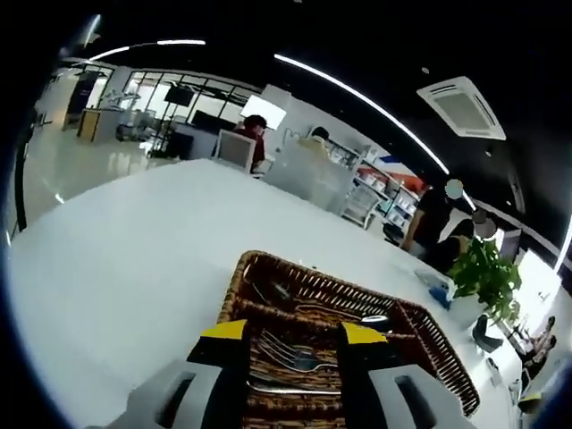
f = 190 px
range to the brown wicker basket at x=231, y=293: 0.141 meters
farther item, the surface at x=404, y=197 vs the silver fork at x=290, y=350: the surface at x=404, y=197
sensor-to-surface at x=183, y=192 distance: 0.371 meters
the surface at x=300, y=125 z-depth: 3.836 meters
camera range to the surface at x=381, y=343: 0.075 meters
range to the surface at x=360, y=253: 0.581 meters
